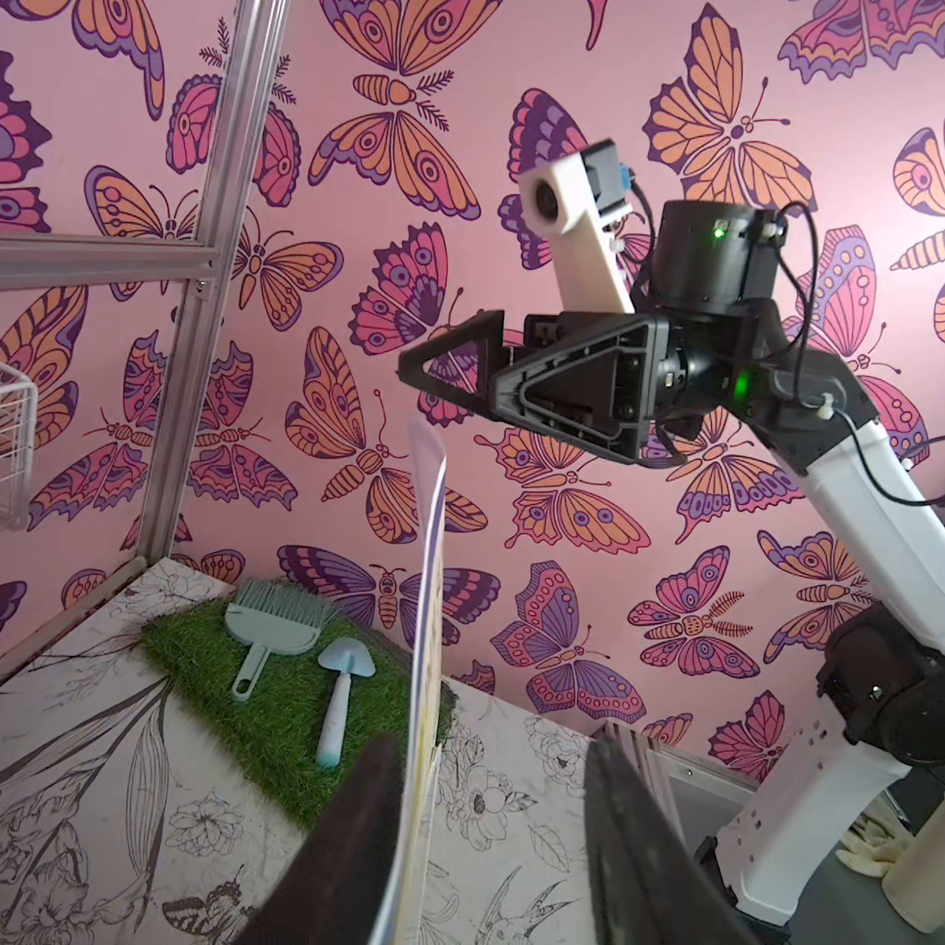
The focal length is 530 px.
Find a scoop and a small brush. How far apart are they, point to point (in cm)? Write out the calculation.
Scoop: at (346, 657), depth ≈ 68.0 cm
Small brush: at (278, 618), depth ≈ 69.6 cm
Offset in the image plane ≈ 10.2 cm
Depth offset = 69.6 - 68.0 = 1.6 cm
Distance = √(offset in the image plane² + depth offset²) = √(10.2² + 1.6²) = 10.3 cm
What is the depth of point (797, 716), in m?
0.798
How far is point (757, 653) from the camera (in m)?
0.769
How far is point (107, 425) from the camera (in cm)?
59.8
